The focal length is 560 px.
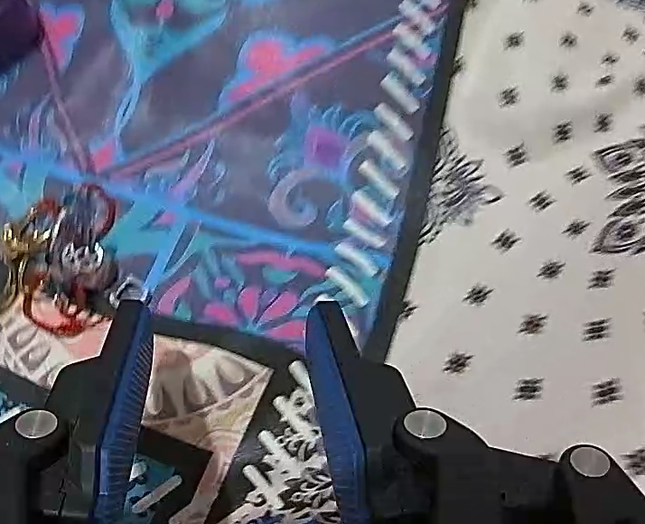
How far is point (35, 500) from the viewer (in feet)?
0.21

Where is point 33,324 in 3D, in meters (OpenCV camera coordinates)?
(-0.083, 0.020, 0.147)

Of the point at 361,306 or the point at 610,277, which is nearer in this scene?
the point at 610,277

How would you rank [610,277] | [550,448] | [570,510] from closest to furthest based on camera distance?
1. [570,510]
2. [550,448]
3. [610,277]

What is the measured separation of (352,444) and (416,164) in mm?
114

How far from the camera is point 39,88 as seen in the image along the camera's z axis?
0.18 meters

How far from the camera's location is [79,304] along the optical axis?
151mm

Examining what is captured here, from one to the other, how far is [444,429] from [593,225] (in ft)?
0.32

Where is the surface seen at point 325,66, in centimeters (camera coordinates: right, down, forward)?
(0.2, -6.5, 17.9)

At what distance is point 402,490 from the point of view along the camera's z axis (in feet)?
0.25

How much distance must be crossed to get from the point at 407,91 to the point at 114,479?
0.15m

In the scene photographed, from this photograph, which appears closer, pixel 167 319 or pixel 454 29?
pixel 167 319

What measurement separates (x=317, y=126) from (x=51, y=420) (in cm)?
12.9

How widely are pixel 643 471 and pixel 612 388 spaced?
0.02 meters

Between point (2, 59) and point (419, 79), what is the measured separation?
15.9 cm

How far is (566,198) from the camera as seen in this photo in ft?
0.54

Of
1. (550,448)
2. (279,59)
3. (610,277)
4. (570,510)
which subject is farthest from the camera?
(279,59)

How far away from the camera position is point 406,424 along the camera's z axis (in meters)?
0.09

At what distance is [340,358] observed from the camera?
0.10 meters

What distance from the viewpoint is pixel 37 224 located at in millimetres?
162

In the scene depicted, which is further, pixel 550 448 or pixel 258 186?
pixel 258 186

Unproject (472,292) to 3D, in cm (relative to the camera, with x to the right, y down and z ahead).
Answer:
(4.3, 0.9, 15.8)

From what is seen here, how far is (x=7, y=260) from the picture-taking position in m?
0.15
